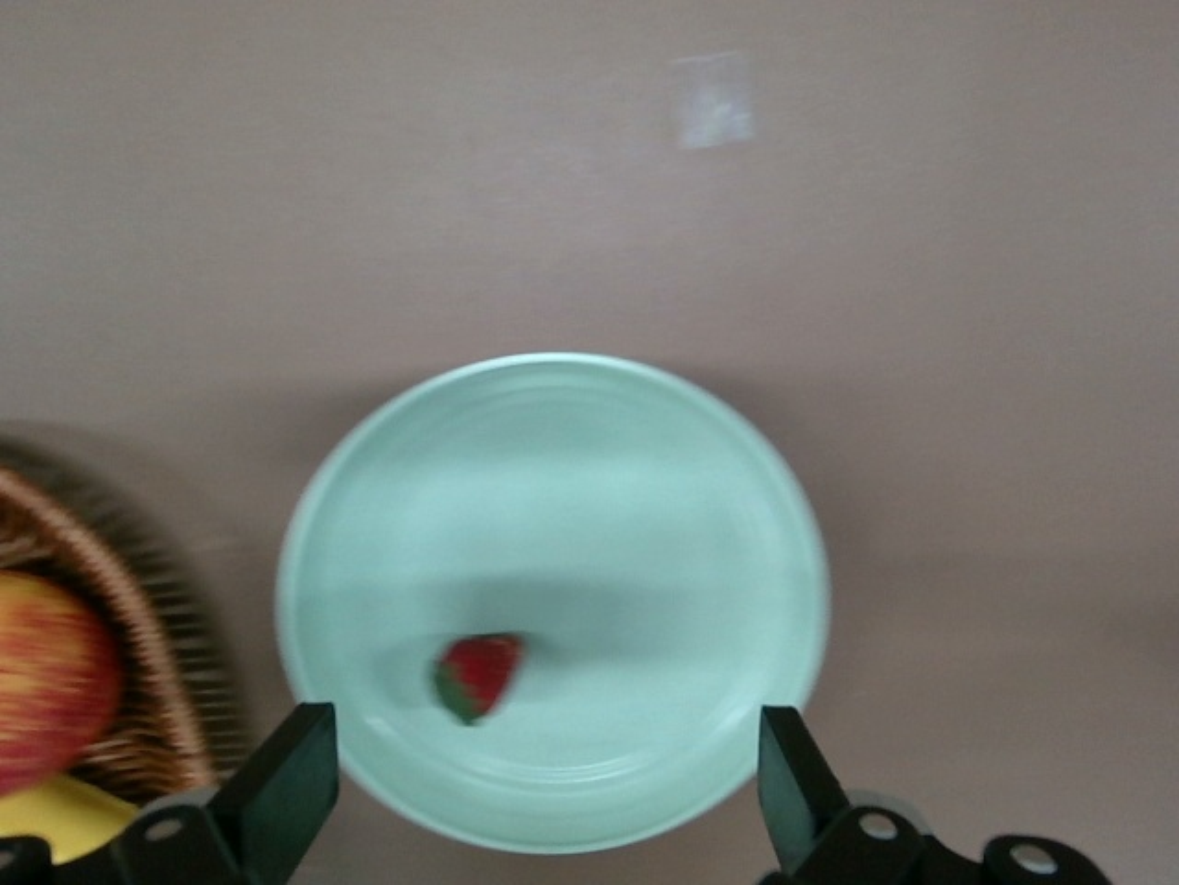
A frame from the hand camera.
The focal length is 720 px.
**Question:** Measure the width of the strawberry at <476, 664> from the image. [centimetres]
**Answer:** 3.5

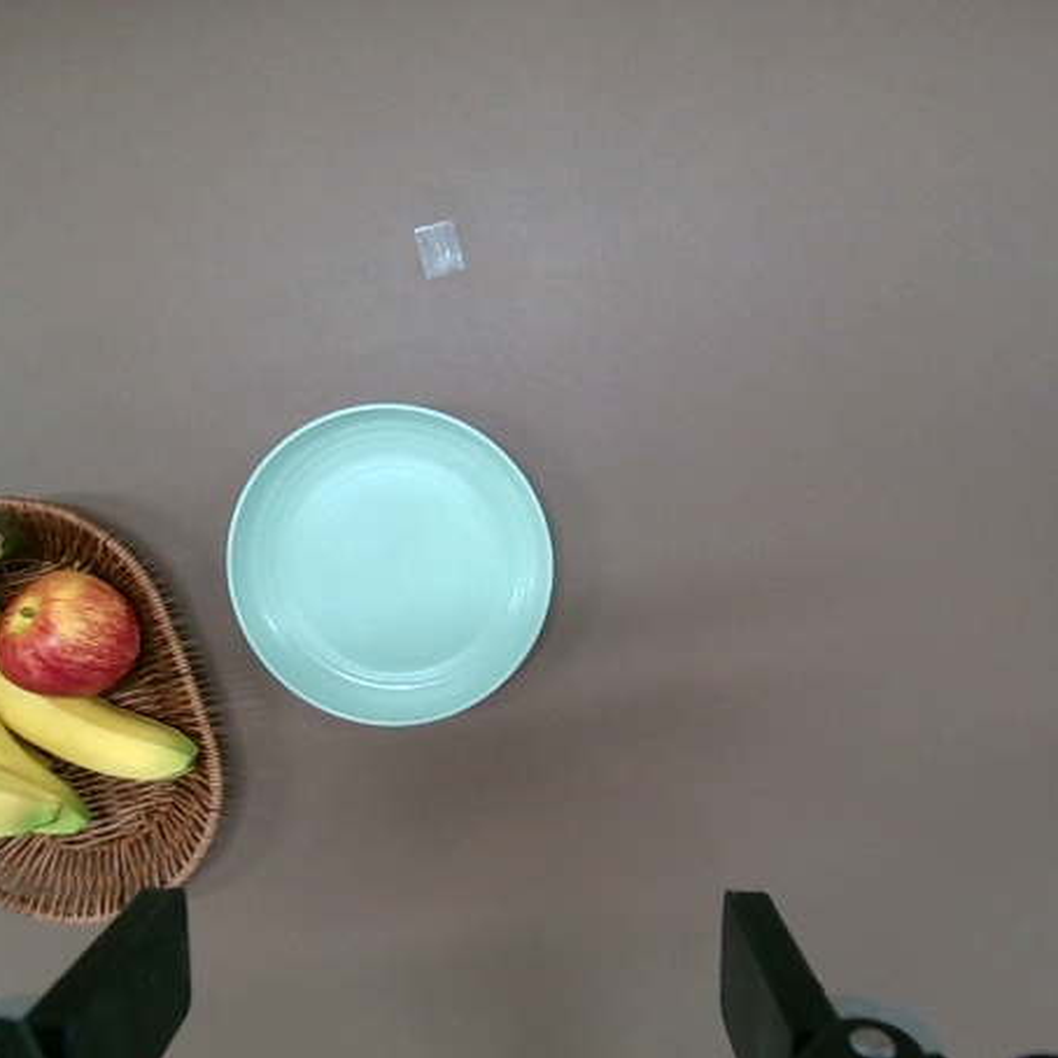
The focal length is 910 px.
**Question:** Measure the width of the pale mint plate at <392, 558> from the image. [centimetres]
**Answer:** 19.3

